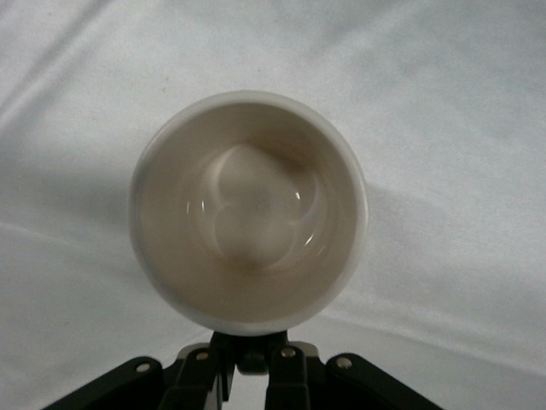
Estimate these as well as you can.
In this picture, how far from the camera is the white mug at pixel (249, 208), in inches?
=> About 8.4 in.
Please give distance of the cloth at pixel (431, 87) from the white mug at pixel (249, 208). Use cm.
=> About 15.7 cm.
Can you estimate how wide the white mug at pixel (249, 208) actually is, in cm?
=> About 10.7 cm.
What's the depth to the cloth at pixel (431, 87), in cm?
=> About 23.6 cm.
